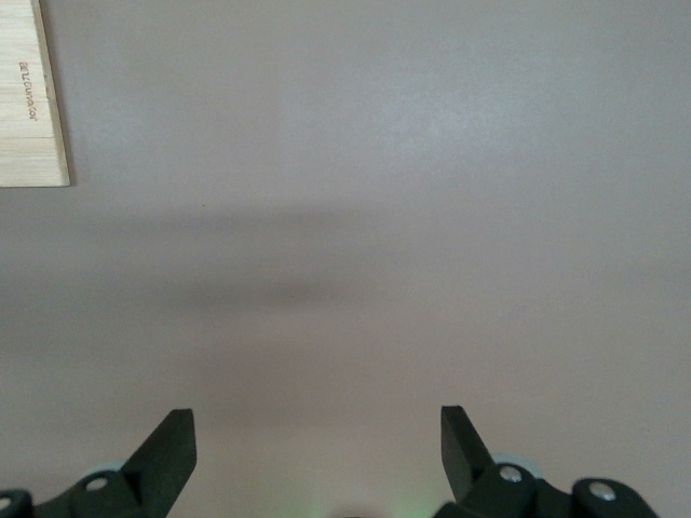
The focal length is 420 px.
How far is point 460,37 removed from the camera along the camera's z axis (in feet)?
1.656

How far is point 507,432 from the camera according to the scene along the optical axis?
0.624 metres

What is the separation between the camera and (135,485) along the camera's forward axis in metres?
0.112

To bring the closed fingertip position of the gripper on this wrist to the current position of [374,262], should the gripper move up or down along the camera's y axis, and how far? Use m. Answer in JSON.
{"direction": "up", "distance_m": 0.057}

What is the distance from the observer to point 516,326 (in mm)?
586

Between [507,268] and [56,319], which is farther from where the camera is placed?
[56,319]

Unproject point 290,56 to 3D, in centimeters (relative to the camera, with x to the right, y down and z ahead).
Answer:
(-7.2, -25.6, 52.1)

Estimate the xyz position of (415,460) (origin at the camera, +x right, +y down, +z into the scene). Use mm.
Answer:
(103, 309, 643)

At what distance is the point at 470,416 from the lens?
2.039 feet

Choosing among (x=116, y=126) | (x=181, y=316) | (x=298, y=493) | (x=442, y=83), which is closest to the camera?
(x=442, y=83)

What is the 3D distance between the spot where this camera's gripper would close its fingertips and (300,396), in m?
0.490

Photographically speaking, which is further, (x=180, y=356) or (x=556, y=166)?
(x=180, y=356)

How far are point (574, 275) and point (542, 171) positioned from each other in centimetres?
15.1

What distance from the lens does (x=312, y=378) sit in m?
0.620

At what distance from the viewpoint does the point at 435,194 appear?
55.1 cm

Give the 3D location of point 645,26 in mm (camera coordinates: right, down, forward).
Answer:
(351, -278, 491)

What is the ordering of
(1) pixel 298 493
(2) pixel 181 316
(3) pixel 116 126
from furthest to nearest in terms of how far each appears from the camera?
(1) pixel 298 493 → (2) pixel 181 316 → (3) pixel 116 126

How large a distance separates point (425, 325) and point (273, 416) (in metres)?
0.272

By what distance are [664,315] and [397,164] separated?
42.4 centimetres

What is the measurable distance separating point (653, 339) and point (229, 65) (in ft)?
2.240

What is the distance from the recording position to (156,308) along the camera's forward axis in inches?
23.92

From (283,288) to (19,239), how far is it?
1.268ft

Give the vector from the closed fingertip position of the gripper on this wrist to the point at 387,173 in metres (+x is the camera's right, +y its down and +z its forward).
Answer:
(0.062, -0.174, 0.384)

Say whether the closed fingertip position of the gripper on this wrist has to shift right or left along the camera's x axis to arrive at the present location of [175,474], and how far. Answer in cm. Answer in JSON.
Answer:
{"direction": "left", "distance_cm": 4.4}

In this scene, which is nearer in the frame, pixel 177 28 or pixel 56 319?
pixel 177 28

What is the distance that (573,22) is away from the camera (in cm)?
49.4

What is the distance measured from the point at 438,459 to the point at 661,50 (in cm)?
62.2
